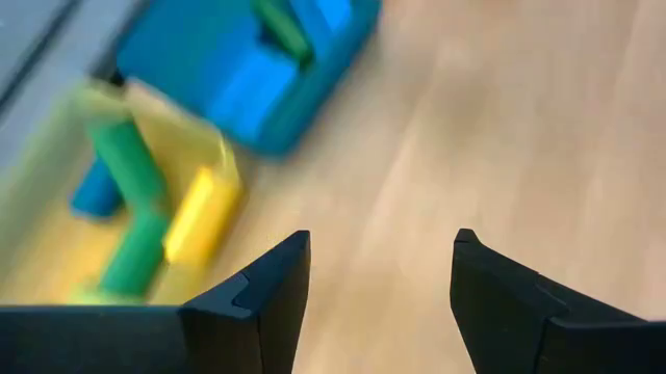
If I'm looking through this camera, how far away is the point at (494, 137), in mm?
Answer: approximately 260 millimetres
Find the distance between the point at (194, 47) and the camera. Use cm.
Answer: approximately 26.4 centimetres
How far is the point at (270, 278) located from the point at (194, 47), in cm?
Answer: approximately 25.3 centimetres
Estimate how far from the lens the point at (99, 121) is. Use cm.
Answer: approximately 22.1 centimetres
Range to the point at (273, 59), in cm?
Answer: approximately 26.9 centimetres
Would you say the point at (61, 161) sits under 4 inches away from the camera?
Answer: no
